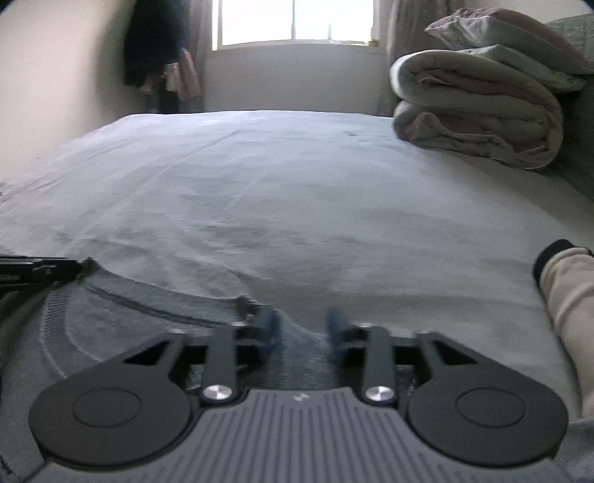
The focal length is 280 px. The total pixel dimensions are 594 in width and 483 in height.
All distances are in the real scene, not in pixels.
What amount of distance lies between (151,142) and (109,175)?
0.246 m

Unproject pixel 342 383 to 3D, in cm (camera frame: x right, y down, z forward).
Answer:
(1.7, 5.5, 10.2)

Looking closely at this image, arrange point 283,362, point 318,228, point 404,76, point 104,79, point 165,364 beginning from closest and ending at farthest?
point 165,364 → point 283,362 → point 318,228 → point 404,76 → point 104,79

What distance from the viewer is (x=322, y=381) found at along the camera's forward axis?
104 millimetres

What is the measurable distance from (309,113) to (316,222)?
2.608ft

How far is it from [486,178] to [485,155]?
0.640 ft

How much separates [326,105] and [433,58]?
5.066 ft

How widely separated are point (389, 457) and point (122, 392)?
0.060m

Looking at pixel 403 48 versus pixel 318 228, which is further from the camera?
pixel 403 48

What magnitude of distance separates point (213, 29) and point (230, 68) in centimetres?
41.5

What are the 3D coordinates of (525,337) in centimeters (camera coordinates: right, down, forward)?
(14.1, 5.6, 12.3)

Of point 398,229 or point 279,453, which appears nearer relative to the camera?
point 279,453

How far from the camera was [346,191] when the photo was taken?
0.976 feet

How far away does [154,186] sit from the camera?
319 mm

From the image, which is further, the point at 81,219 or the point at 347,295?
the point at 81,219

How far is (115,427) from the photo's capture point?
38 millimetres

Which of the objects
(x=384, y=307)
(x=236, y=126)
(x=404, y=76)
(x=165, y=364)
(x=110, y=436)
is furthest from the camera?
(x=236, y=126)

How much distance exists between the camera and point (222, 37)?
177.2cm

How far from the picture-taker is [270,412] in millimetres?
51

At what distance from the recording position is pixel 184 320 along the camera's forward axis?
142mm

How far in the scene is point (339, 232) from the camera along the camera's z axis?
0.733 ft

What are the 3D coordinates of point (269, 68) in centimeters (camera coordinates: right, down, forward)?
(-24.1, -138.0, 180.8)

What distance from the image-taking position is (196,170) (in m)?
0.366
